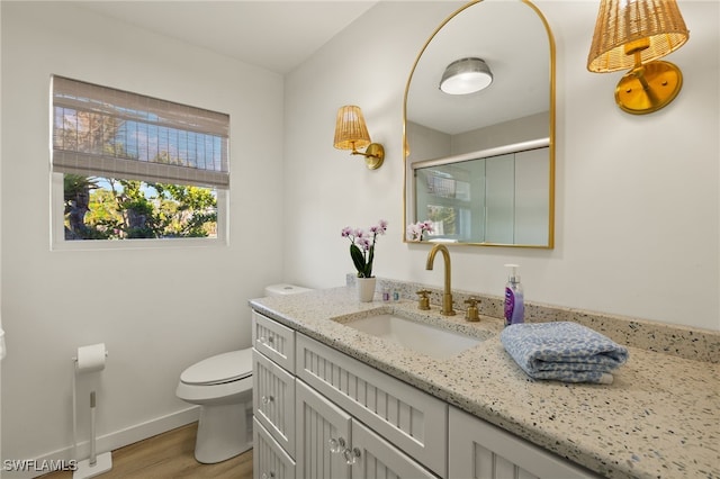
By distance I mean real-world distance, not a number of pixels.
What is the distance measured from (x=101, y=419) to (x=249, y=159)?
1.77 metres

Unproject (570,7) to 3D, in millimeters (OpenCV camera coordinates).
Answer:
(669, -737, 1041)

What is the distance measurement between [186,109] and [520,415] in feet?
7.68

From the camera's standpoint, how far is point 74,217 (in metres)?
1.79

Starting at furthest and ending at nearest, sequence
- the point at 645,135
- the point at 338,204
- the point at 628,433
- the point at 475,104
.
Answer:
the point at 338,204 > the point at 475,104 > the point at 645,135 > the point at 628,433

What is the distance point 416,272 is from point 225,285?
138 cm

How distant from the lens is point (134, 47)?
1889 millimetres

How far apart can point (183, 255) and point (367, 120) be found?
4.60 feet

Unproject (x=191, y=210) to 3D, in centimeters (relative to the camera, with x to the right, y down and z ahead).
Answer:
(-112, -19, 218)

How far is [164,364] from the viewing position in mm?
2004

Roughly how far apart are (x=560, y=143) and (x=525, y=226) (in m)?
0.29

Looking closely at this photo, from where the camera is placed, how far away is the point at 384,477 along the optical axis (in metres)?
0.83

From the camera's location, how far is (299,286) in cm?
231

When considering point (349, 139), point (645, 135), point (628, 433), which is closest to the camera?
point (628, 433)

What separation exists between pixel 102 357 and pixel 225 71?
6.10 ft

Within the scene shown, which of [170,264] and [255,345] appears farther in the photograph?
[170,264]

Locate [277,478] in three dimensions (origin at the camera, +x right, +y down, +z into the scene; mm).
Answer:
(-329, 950, 1305)

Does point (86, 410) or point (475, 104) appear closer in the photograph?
point (475, 104)

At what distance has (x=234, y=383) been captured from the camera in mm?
1733

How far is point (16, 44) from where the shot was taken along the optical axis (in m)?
1.58

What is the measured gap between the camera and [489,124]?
48.8 inches

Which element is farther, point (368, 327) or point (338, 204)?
point (338, 204)

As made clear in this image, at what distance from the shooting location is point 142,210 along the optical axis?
2010 millimetres
